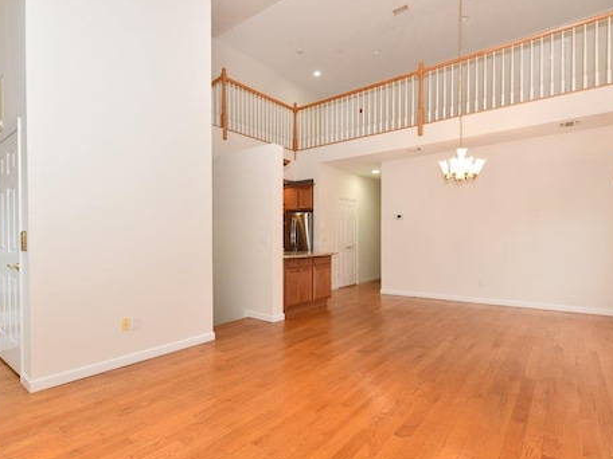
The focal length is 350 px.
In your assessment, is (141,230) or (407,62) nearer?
(141,230)

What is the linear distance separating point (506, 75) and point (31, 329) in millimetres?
8314

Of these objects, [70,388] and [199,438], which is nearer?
[199,438]

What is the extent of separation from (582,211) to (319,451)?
6.02 metres

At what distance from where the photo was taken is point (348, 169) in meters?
8.59

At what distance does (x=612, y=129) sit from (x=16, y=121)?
7.58 metres

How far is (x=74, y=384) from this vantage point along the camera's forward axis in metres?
2.57

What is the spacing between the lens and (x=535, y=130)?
5980 millimetres

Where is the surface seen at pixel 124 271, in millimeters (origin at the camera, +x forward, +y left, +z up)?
(3014, 1701, -397)

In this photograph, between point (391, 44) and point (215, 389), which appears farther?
point (391, 44)

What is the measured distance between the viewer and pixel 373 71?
29.9 ft

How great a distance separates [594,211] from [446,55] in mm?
4651

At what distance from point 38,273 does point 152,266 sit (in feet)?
3.21

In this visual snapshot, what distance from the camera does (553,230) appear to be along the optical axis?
20.4 feet

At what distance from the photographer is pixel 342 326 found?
4759 millimetres

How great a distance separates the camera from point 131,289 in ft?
10.0

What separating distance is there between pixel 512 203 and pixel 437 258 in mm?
1542

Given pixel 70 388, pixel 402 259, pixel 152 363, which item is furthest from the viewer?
pixel 402 259

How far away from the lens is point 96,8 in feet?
9.51

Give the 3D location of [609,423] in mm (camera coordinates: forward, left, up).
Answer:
(2452, -1931, -1270)

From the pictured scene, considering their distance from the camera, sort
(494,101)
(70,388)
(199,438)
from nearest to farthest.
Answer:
(199,438), (70,388), (494,101)

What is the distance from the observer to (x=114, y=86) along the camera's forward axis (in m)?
3.03

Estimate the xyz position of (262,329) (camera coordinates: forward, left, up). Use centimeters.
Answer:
(446, 60, -133)
